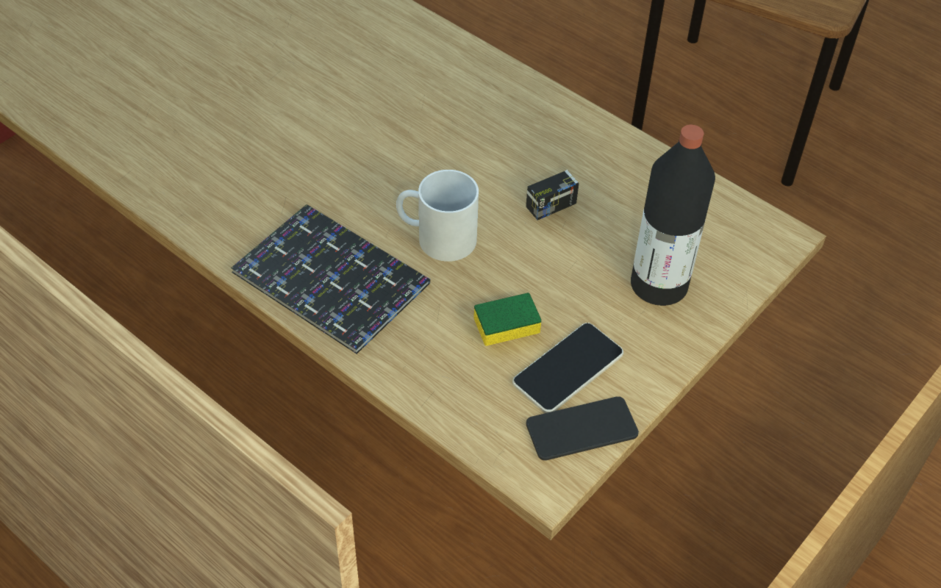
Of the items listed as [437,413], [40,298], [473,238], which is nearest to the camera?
[40,298]

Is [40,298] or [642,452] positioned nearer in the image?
[40,298]

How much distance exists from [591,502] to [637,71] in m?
1.257

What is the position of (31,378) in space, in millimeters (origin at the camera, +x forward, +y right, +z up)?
(1457, -514, -99)

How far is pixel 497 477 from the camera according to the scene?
1.666 meters

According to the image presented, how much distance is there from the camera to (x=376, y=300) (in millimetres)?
1841

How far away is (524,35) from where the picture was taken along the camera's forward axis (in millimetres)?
3223

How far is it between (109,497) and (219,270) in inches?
17.53

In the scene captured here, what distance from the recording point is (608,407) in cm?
173.2

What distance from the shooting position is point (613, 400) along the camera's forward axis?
173.9cm

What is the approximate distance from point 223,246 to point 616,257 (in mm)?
605

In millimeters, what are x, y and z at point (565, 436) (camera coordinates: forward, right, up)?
(1699, 130, -195)

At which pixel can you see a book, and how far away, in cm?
[331, 278], 186.7 cm

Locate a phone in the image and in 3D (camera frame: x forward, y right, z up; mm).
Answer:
(567, 367), at (1774, 139, -105)

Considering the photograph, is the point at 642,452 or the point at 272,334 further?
the point at 272,334

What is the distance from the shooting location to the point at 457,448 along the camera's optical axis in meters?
1.693

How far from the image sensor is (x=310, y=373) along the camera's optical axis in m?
2.524

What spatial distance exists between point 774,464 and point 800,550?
100.4 cm

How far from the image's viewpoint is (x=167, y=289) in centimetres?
265.5
